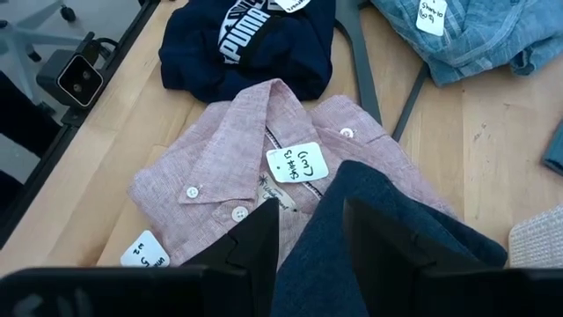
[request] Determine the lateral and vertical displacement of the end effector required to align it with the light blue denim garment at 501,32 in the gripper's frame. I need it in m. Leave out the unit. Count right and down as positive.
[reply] (0.221, -0.078)
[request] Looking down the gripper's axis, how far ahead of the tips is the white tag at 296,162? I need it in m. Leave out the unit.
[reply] 0.136
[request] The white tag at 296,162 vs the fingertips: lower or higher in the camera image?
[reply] higher
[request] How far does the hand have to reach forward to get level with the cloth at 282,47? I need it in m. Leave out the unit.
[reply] 0.251
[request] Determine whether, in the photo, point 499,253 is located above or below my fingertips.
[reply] below
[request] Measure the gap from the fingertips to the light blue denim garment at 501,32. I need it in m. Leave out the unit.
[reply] 0.329
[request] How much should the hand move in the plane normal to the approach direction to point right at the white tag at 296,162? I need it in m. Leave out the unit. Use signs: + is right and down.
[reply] (0.001, 0.034)
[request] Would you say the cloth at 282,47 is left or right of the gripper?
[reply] left
